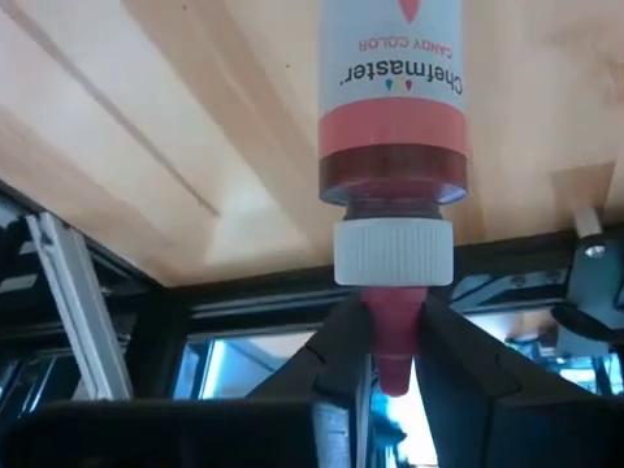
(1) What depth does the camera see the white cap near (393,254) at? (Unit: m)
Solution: 0.088 m
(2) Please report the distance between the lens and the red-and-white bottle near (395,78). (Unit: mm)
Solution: 87 mm
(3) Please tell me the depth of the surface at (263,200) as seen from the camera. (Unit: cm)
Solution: 24.6 cm
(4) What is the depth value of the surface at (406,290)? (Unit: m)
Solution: 0.091 m
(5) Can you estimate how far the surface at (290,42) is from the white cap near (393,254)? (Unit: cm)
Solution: 10.9 cm
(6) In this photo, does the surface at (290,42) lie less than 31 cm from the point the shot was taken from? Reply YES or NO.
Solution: YES
